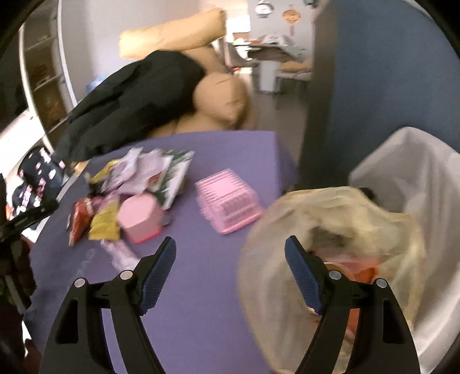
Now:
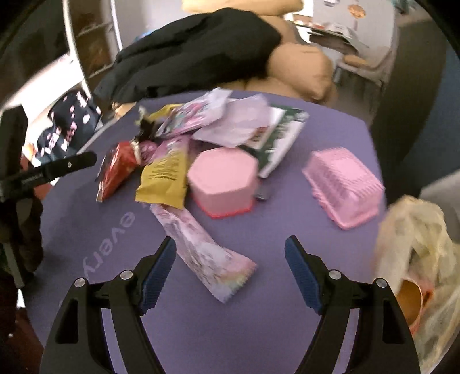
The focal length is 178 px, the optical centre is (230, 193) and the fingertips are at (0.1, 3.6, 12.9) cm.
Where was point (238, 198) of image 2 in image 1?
[145, 227]
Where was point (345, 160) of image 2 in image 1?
[221, 180]
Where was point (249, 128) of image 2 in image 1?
[150, 177]
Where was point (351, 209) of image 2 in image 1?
[220, 219]
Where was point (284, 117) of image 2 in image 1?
[172, 162]
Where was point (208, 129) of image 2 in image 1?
[129, 182]
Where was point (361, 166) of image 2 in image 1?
[234, 181]
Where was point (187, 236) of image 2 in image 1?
[119, 255]
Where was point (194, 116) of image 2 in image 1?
[120, 174]
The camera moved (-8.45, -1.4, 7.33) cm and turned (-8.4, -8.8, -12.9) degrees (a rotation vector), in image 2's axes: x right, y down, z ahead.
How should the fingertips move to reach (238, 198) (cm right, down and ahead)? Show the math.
Same point in image 1: (145, 227)
Lens distortion: too large to triangulate
Depth by eye ≈ 14.7 cm
Right of the camera = (x − centre x) × depth / focal length = (238 − 230) × 14.7 / 178 = 0.7 cm
Down from the camera = (y − centre y) × depth / focal length = (198 − 193) × 14.7 / 178 = 0.4 cm
From the fingertips = (right, down, depth) − fingertips = (0.7, 0.4, 14.7) − (0.1, 3.6, 12.9) = (0.6, -3.2, 1.8) cm
Between the fingers? no
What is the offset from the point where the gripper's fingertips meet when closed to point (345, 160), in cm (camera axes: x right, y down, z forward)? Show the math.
Same point in image 1: (221, 180)
Lens distortion: too large to triangulate
Depth by eye ≈ 14.9 cm
Right of the camera ≈ 11.6 cm
Down from the camera ≈ -3.4 cm
From the fingertips = (right, down, depth) − fingertips = (11.6, -3.4, 14.9) − (0.1, 3.6, 12.9) = (11.5, -7.0, 2.0) cm
Between the fingers? no
